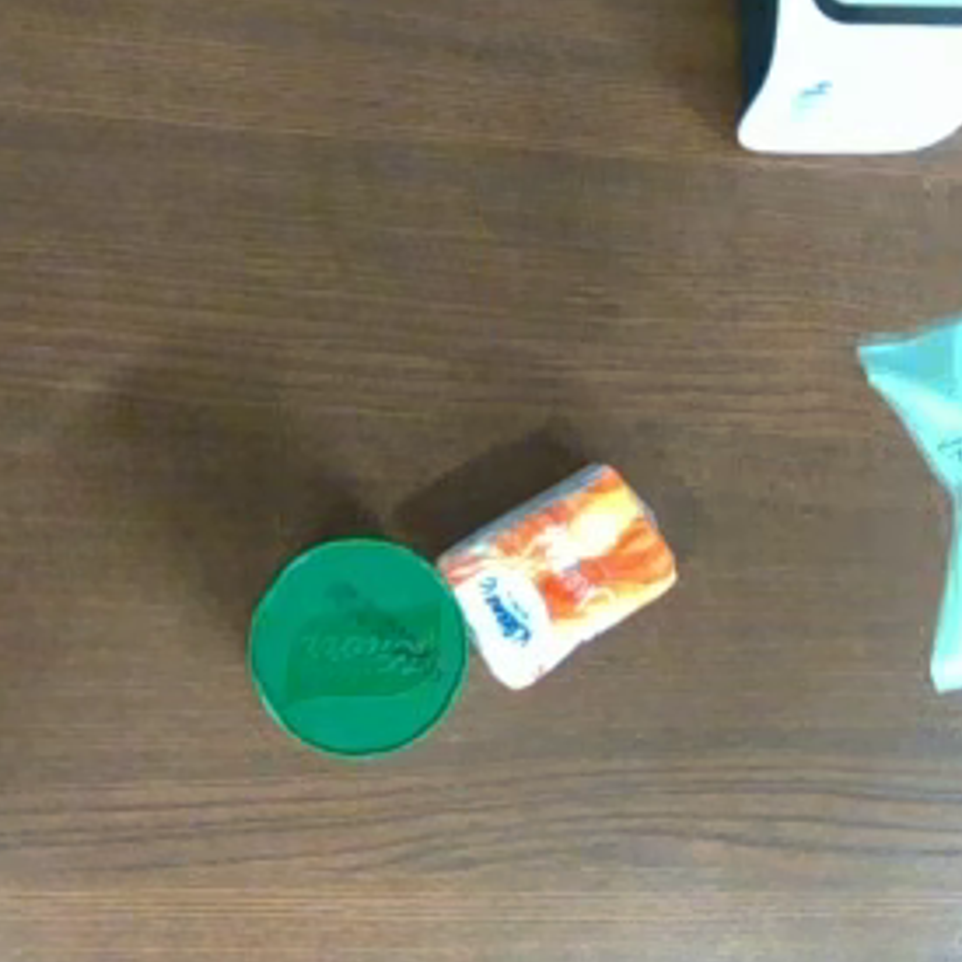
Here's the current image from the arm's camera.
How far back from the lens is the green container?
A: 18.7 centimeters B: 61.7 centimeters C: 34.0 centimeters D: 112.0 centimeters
C
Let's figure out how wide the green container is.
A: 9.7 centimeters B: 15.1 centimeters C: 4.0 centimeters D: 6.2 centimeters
D
